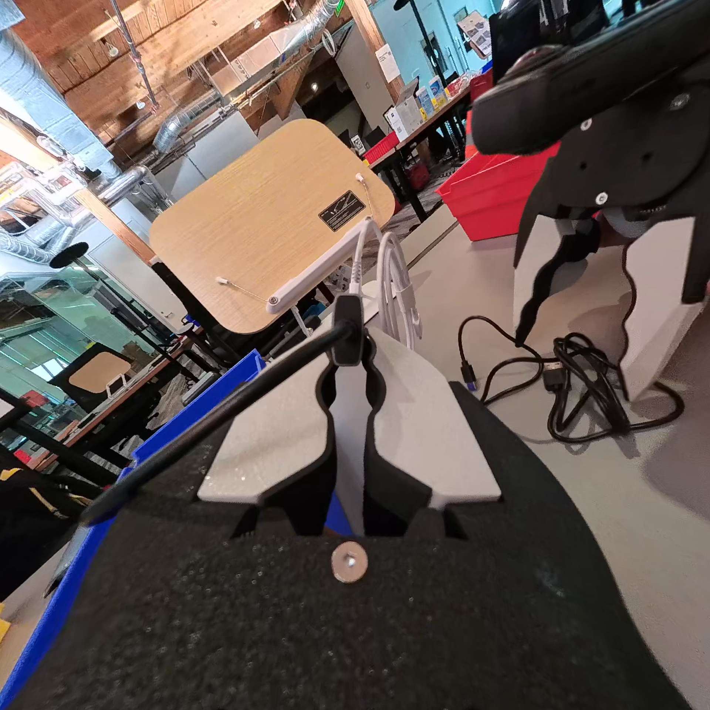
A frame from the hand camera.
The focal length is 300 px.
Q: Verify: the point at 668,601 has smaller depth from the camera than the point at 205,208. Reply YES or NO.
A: YES
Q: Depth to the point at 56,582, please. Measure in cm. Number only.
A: 46.7
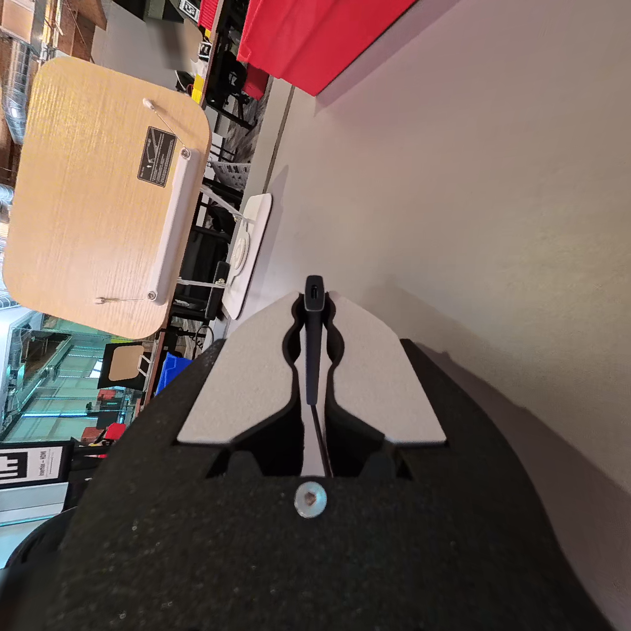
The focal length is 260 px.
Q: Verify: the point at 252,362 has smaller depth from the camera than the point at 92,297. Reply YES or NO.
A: YES
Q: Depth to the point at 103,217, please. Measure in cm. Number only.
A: 36.7
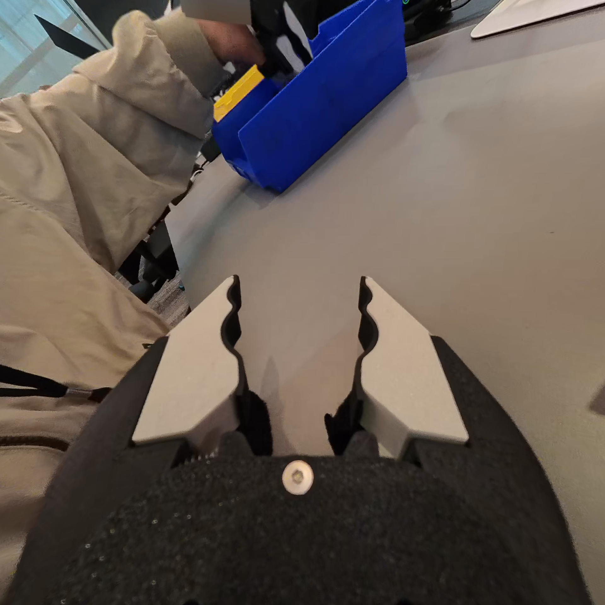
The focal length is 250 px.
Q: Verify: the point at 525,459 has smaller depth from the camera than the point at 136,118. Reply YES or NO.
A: YES
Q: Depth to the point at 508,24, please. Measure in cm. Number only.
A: 31.1
